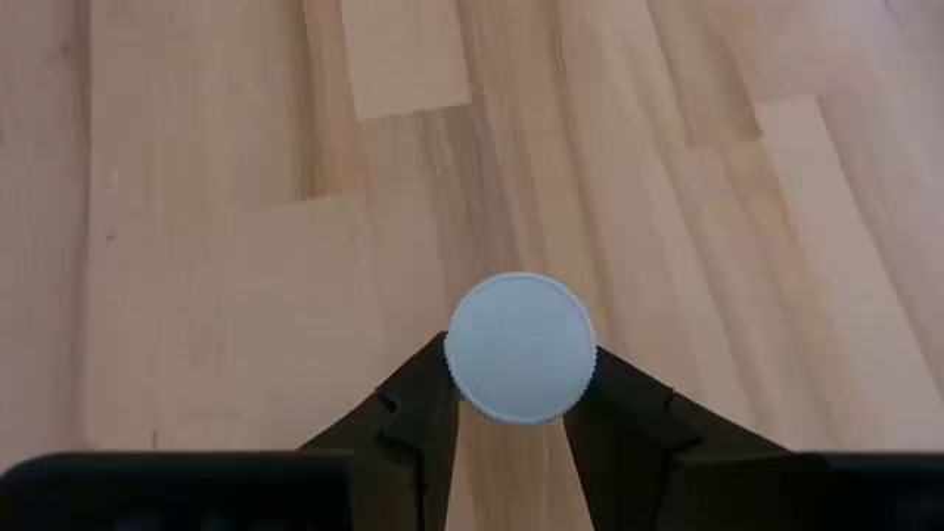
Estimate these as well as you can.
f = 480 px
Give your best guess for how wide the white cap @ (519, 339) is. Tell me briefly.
To fit around the white cap @ (519, 339), the fingers should spread 26mm.
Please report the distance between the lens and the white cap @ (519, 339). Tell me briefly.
Looking through the camera, the white cap @ (519, 339) is about 85mm away.
